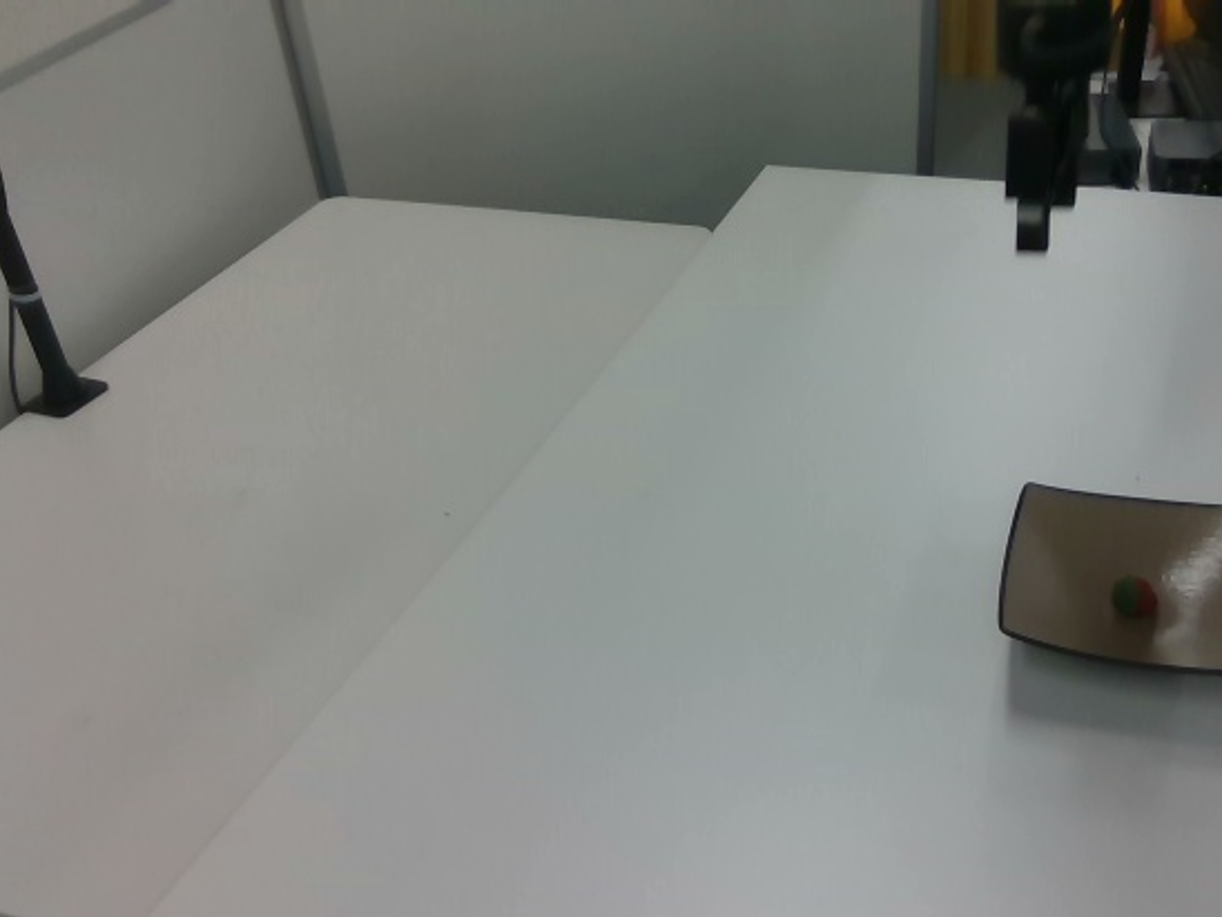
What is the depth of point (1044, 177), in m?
0.899
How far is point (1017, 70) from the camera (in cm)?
90.5
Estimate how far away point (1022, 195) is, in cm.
90.7
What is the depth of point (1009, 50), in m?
0.905
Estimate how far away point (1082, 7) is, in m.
0.873
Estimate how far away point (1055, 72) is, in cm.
89.3
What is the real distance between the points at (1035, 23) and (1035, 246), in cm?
14.5
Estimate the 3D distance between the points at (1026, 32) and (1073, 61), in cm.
3.6
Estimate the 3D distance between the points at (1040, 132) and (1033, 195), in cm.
4.1
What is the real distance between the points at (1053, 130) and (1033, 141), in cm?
3.5
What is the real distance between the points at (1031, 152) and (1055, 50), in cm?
6.7
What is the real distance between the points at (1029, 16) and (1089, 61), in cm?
5.0
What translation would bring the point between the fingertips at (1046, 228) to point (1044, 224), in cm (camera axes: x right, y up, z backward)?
-1.5, -0.9, 5.1
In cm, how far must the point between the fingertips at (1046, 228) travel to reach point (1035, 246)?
5.6
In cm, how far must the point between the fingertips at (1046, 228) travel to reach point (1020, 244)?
5.6
